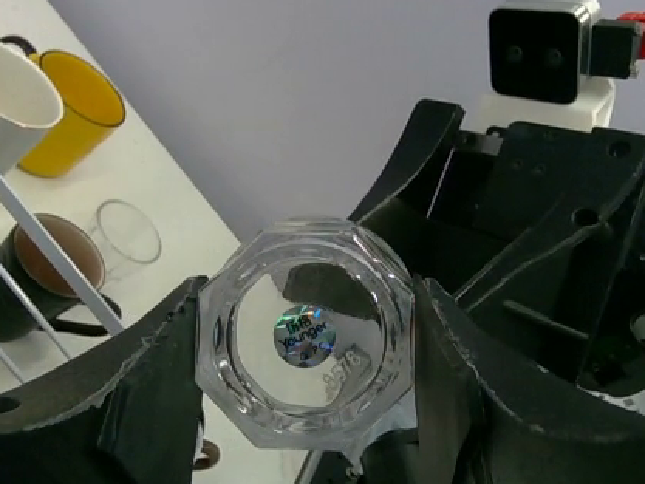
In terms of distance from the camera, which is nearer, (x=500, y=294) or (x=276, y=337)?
(x=276, y=337)

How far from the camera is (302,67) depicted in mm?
764

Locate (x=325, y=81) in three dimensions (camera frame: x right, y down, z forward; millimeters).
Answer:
(4, -205, 762)

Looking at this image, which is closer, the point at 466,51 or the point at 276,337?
the point at 276,337

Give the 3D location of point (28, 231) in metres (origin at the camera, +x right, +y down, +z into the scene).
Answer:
(-0.154, -0.006, 0.320)

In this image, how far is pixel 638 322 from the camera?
1.084 feet

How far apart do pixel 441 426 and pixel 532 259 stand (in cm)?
10.7

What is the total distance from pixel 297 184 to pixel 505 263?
2.076ft

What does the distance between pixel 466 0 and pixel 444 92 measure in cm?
10.8

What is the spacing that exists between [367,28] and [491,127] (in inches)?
19.97

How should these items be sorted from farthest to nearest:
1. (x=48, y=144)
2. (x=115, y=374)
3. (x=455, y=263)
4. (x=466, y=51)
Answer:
(x=466, y=51)
(x=48, y=144)
(x=455, y=263)
(x=115, y=374)

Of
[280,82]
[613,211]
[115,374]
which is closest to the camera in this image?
[115,374]

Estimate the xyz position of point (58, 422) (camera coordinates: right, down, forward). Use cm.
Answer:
(-2.8, 1.9, 6.6)

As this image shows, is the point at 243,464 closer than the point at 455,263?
No

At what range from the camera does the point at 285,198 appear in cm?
81.9

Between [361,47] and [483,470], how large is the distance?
71.5 centimetres

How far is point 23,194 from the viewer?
53.5 cm

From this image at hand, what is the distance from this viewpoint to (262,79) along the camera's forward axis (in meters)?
0.782

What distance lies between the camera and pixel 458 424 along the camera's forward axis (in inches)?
3.41

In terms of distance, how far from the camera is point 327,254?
5.53 inches

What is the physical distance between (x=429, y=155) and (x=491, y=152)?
0.031m

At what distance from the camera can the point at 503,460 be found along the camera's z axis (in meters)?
0.070

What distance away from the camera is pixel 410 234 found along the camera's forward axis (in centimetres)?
24.3
